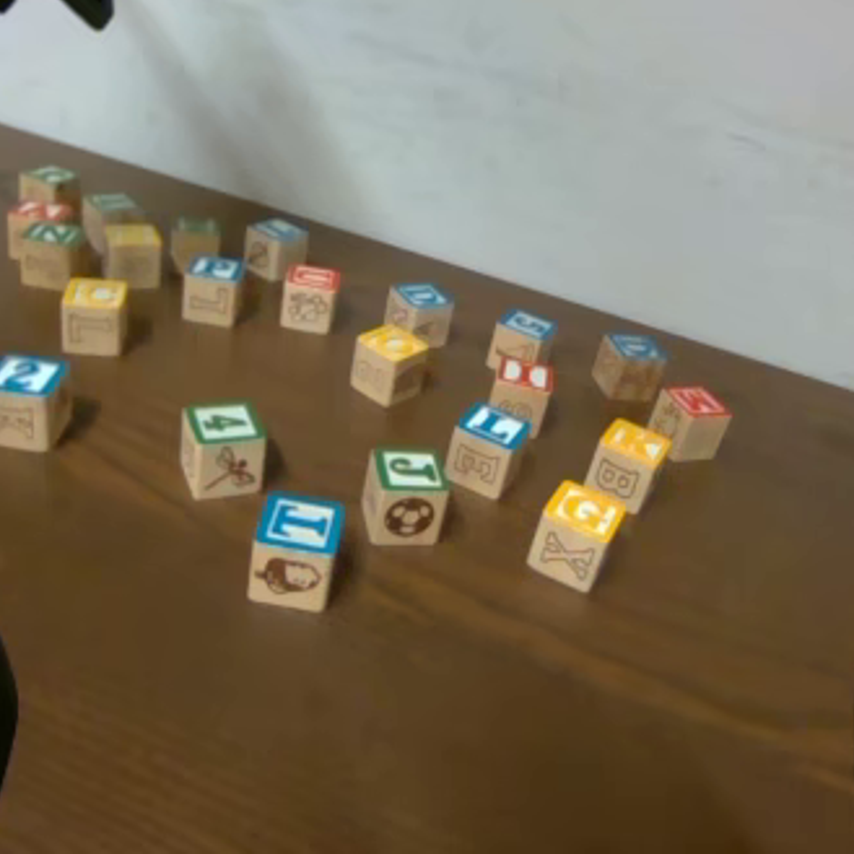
Which side of the blue-edged cube at (297, 533) do I nudge, left or right, so it ends up closer to the middle of the image?

Left

If the frame were rotated by two half-turns, where would the blue-edged cube at (297, 533) sit relative to the yellow-faced cube at (580, 520), right or left?

Left

If the gripper slid straight sideways into the yellow-faced cube at (580, 520), which side of the yellow-faced cube at (580, 520), as the camera sees it, would take the hit, left or right?

Left

